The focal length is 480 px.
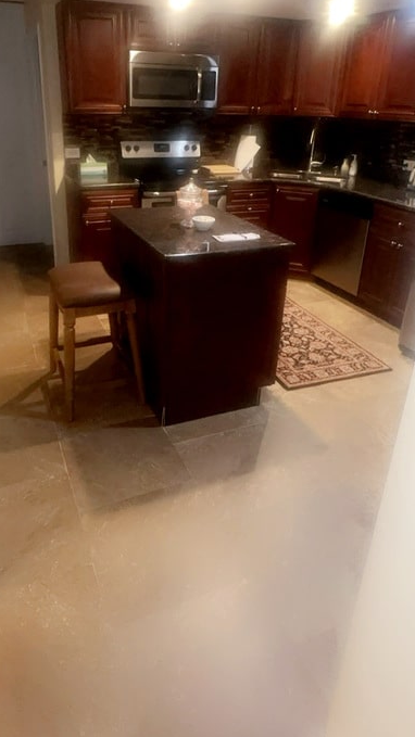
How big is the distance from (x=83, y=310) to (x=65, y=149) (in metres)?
2.19

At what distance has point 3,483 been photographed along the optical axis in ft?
6.92

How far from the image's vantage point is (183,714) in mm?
1460

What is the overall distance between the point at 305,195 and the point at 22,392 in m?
2.86

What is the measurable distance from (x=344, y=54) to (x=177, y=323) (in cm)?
315

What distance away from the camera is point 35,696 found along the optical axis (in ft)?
4.79

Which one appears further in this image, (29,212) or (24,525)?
(29,212)

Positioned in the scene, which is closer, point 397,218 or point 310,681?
point 310,681

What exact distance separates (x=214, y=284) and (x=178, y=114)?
273 cm

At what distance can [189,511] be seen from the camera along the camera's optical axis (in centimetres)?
206

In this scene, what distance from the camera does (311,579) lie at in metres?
1.86

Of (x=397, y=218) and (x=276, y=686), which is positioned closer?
(x=276, y=686)

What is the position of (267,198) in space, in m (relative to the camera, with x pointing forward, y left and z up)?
(4.16, -0.54, 1.54)

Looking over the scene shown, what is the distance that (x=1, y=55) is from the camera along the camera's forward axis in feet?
13.4

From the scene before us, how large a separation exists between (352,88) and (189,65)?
1.38 m

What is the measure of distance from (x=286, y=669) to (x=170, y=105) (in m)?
3.71

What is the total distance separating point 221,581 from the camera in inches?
71.3

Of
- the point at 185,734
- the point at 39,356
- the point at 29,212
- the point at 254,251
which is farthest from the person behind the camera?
the point at 29,212

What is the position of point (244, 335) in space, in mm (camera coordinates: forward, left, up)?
(2430, -183, 181)

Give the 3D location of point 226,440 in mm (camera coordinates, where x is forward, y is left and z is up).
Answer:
(2460, -87, -331)

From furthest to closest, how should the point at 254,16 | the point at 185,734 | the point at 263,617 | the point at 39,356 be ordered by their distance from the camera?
1. the point at 254,16
2. the point at 39,356
3. the point at 263,617
4. the point at 185,734

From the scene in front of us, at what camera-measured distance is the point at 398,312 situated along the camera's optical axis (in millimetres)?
3581

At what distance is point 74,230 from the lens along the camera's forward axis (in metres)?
3.80
